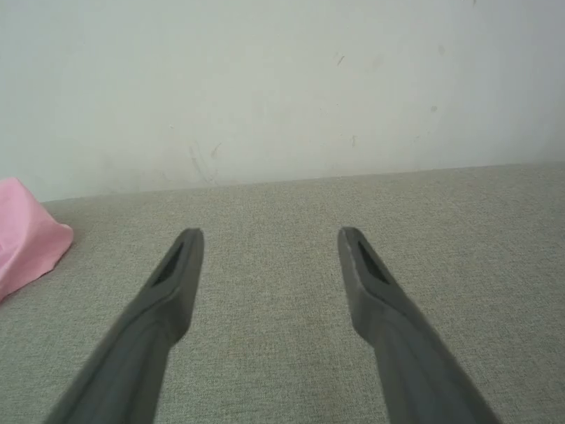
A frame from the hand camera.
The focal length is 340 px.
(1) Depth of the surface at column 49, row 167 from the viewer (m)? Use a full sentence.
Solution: The range from the camera to the surface at column 49, row 167 is 0.543 m.
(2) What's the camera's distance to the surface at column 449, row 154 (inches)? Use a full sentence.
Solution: Seen from the camera, the surface at column 449, row 154 lies at a depth of 23.7 in.
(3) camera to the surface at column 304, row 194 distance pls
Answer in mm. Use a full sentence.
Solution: The depth of the surface at column 304, row 194 is 413 mm.
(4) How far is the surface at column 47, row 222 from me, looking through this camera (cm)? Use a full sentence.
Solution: Measured from the camera, the surface at column 47, row 222 is 32.5 cm away.
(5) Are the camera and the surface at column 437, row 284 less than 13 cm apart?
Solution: no
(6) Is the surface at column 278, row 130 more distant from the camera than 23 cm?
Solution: yes
